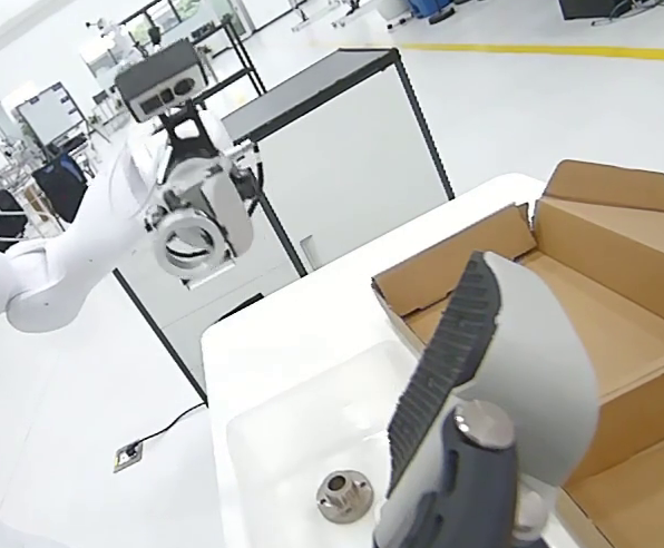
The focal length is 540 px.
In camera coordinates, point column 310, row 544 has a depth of 0.510 meters.
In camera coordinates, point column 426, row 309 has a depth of 0.740 meters.
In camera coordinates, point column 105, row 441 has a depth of 1.988 meters.
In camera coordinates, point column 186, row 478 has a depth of 1.629 meters.
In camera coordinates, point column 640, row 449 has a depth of 0.477 meters.
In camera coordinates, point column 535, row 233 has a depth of 0.755 meters.
